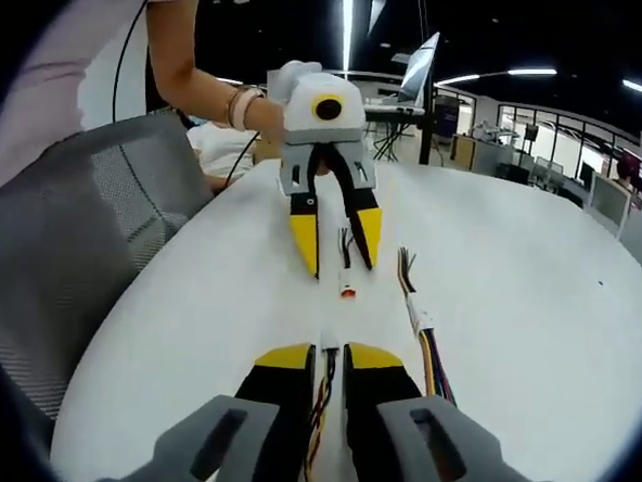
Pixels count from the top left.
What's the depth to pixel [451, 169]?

~55.9 centimetres

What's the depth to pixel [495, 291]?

~16.1 centimetres

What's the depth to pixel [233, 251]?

~21.6 centimetres

